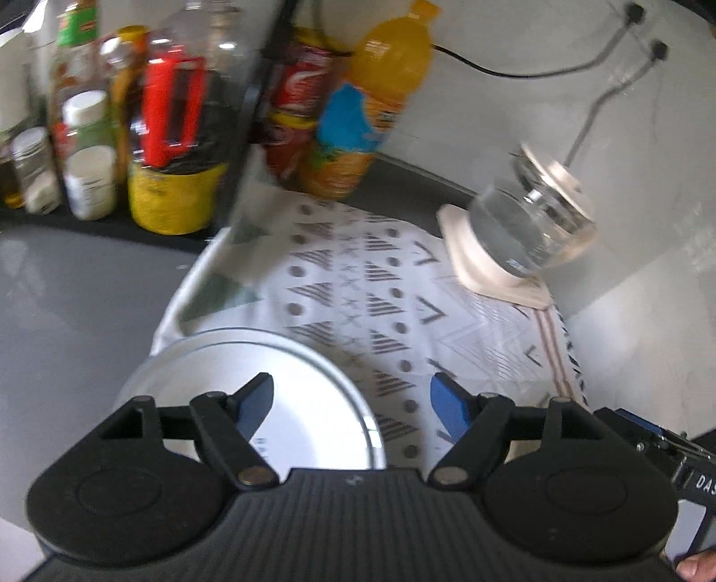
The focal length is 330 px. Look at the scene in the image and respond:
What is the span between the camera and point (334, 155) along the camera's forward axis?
1.236 feet

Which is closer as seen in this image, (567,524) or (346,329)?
(567,524)

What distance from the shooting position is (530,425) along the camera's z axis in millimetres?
85

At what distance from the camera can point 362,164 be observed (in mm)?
397

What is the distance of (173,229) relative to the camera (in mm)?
285

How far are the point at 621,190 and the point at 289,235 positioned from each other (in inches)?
27.81

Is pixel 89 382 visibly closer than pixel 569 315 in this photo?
Yes

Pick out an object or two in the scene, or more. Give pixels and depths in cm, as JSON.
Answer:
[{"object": "white plate", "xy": [287, 380], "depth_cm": 27.0}]

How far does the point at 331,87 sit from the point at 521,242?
0.314 meters

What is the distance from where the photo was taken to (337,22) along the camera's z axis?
0.966 feet

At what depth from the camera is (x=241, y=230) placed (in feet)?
1.147

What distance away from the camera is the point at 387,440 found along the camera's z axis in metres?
0.307

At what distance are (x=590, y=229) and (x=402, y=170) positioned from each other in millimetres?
322

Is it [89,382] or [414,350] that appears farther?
[414,350]

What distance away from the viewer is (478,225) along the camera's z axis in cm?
44.9

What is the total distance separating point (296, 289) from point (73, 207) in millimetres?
274

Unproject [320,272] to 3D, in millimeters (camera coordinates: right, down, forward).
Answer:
(-37, -28, 373)

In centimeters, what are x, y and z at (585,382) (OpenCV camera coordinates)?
(83.4, 30.4, 95.9)
